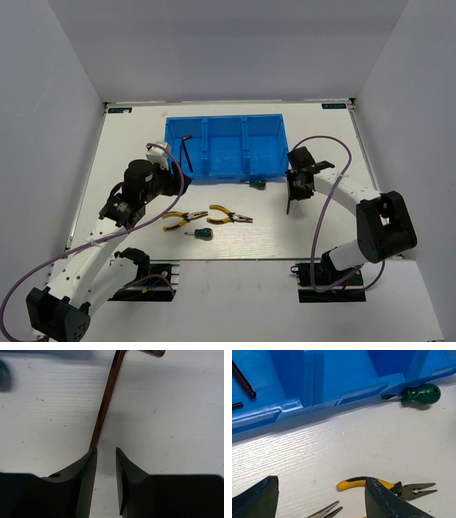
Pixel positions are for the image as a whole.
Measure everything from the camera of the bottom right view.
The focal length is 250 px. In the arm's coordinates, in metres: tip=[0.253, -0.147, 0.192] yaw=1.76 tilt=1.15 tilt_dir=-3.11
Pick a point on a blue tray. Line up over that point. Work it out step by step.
Blue tray: at (233, 421)
Spot straight below the gripper: (278, 499)
Offset right in the image ≈ -0.060 m
Offset up in the image ≈ 0.077 m
Image right, in the arm's axes = (cos(yaw), sin(yaw)) = (cos(1.76), sin(1.76)) = (-0.188, 0.982)
Image up, in the arm's axes = (-sin(yaw), cos(yaw)) = (-0.982, -0.188)
Move = offset right × image right + offset up × image up = -0.060 × (-0.188, 0.982) + 0.077 × (-0.982, -0.188) = (-0.064, -0.073) m
New position = tip + move = (0.253, -0.147) + (-0.064, -0.073) = (0.189, -0.220) m
Distance to move = √((-0.064)² + (-0.073)²) = 0.097 m
Lined up before the move (within 0.02 m)? 0.097 ≥ 0.02, so no
